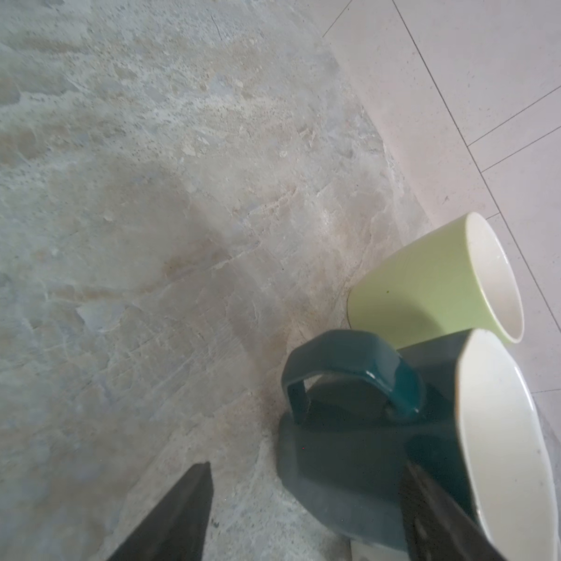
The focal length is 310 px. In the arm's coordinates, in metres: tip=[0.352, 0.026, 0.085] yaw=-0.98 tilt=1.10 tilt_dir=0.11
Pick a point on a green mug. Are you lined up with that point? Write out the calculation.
Green mug: at (441, 289)
Going straight down, the gripper lands at: (198, 466)
Error right in the picture ≈ 0.101 m
Error up in the picture ≈ 0.088 m
Picture right, in the arm's axes = (cos(yaw), sin(yaw)) = (cos(-0.98), sin(-0.98)) = (0.557, -0.830)
Picture up, in the arm's axes = (-sin(yaw), cos(yaw)) = (0.830, 0.557)
Move = error right × picture right + error up × picture up = 0.101 × (0.557, -0.830) + 0.088 × (0.830, 0.557) = (0.129, -0.035) m
New position = tip + move = (0.352, 0.026) + (0.129, -0.035) = (0.481, -0.009) m
Length of the move = √(0.129² + (-0.035)²) = 0.134 m
Lined up (within 0.02 m)? 0.134 ≥ 0.02, so no
